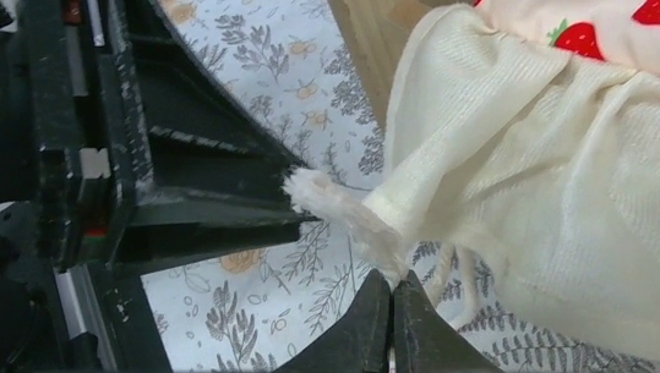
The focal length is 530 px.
- camera to the surface at x=76, y=109 longer than camera to the surface at x=573, y=97?
1) Yes
2) No
- 1)
- What's the distance to the surface at x=146, y=276 from the camera position?
1) 83.5 cm
2) 33.3 cm
3) 52.7 cm
- 2)
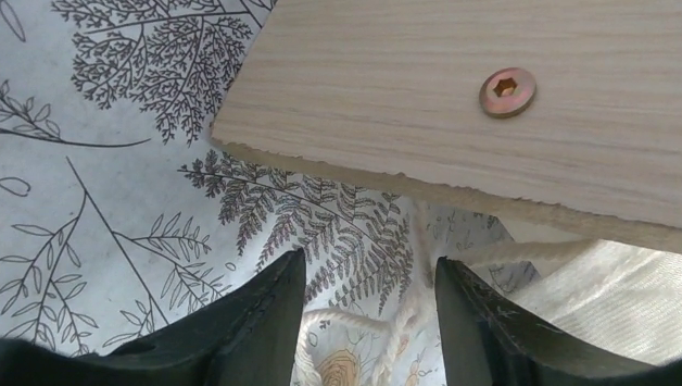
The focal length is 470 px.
- camera to the surface at x=303, y=24 longer than camera to the surface at x=251, y=176?
1) No
2) Yes
- 1)
- What's the distance to the surface at x=375, y=279 from the camera position?
1) 227.7 cm
2) 51.0 cm
3) 107.8 cm
4) 24.2 cm
- 4)
